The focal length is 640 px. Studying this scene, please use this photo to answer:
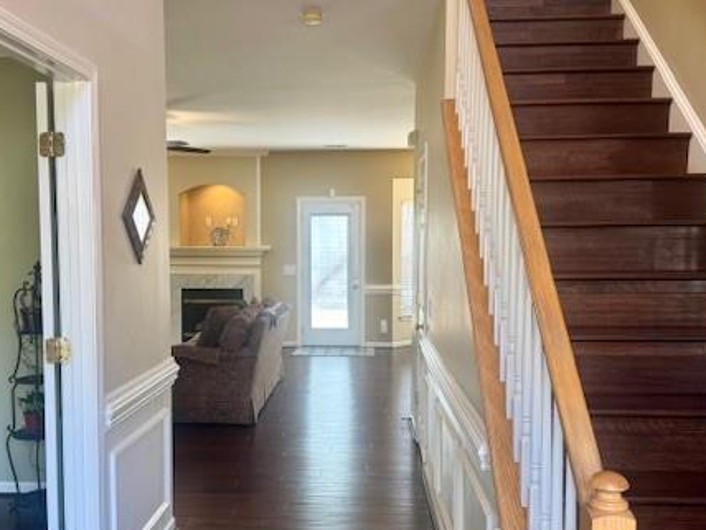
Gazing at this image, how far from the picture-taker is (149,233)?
2849 millimetres

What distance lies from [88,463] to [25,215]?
1.84 m

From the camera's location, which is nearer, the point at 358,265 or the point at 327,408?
the point at 327,408

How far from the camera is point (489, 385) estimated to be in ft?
6.00

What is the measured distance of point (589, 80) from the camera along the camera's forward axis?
3369 mm

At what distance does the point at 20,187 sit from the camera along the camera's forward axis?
3.56m

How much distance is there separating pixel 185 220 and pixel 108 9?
23.5ft

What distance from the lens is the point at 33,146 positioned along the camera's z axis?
357cm

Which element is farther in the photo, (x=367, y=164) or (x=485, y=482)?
(x=367, y=164)

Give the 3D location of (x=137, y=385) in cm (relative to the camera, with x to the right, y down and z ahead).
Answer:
(-92, 51, 268)

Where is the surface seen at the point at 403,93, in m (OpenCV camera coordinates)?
(0.42, -1.44, 5.50)

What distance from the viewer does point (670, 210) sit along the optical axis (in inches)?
110

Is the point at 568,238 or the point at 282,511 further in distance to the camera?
the point at 282,511

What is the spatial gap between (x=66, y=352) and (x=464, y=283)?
144cm

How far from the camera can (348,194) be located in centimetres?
918

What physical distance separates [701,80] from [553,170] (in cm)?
73

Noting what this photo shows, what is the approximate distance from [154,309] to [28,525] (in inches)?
55.2

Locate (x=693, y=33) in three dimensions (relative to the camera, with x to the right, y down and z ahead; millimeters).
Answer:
(1525, -1033, 3018)

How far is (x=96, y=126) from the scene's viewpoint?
230cm

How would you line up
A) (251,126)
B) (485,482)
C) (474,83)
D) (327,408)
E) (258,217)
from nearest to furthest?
(485,482)
(474,83)
(327,408)
(251,126)
(258,217)

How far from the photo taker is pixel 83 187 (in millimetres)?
2248

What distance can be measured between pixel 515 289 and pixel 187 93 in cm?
439

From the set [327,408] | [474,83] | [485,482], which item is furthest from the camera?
[327,408]
